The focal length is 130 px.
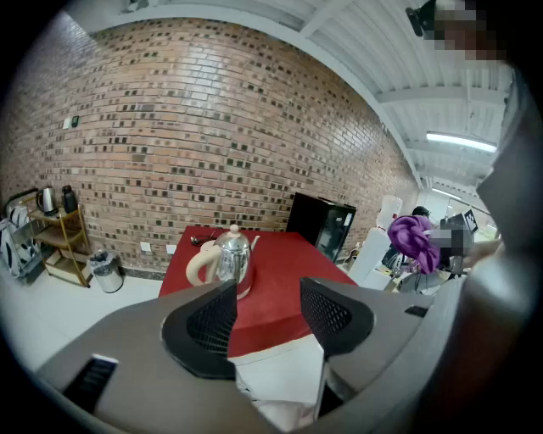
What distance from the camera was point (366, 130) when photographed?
1.261 m

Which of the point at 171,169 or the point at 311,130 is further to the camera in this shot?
the point at 311,130

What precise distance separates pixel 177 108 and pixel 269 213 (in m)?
1.088

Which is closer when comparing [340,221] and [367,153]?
[340,221]

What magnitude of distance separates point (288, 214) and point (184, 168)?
3.141 ft

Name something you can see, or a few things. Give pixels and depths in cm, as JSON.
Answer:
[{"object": "red table", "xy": [283, 263], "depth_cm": 58.6}]

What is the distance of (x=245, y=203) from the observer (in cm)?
103.3

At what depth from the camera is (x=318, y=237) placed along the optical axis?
865mm

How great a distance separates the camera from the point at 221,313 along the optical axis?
2.67 inches

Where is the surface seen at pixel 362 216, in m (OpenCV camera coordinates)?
(1.550, 0.053, 1.805)

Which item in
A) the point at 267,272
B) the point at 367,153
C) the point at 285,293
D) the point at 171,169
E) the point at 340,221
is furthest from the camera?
the point at 367,153

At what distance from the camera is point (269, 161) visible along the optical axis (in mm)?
980

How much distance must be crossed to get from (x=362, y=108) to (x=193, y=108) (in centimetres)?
189.7

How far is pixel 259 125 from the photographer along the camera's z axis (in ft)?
2.806

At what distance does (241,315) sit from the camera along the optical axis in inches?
11.73

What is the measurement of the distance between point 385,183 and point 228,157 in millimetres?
2664

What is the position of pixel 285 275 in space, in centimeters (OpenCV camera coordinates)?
(7.4, 26.5, 50.2)

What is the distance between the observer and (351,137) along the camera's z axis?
3.960ft
